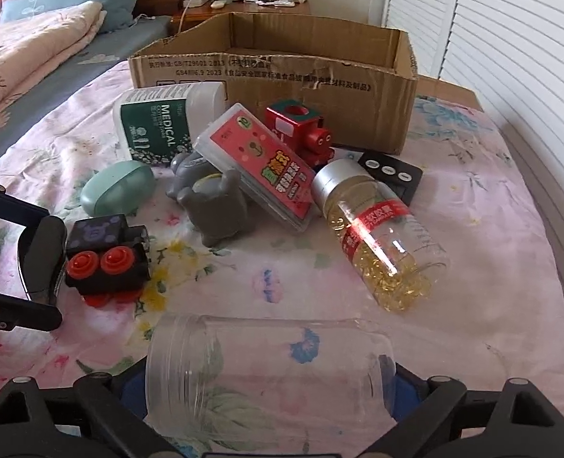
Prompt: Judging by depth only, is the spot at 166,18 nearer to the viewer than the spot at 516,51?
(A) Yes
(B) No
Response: B

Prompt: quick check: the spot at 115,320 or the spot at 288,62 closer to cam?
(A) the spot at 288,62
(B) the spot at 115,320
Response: B

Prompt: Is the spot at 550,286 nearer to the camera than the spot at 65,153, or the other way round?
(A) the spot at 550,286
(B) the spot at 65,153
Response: A

